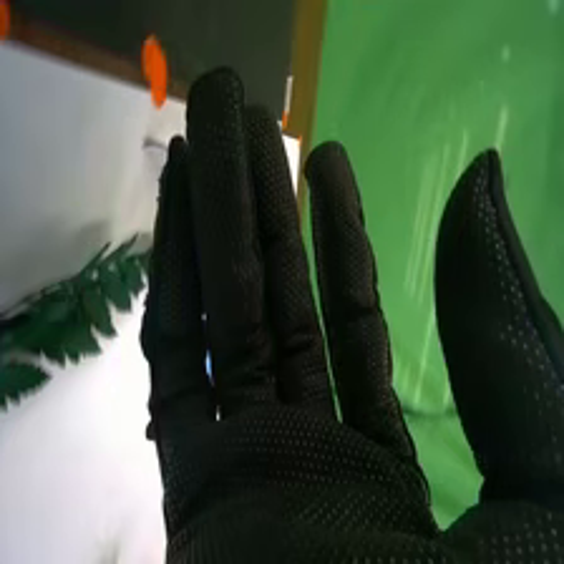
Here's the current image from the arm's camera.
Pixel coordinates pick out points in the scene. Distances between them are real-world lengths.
How far is the point at (295, 31) to the point at (79, 187)?
About 11.2 inches.

How far is the point at (124, 305) to the point at (44, 305)?
About 1.5 inches.

How far is the point at (84, 74) to the point at (462, 117)?
About 50.9 inches.

Could you estimate how far the point at (79, 187) is from the camera?
About 5.4 inches.

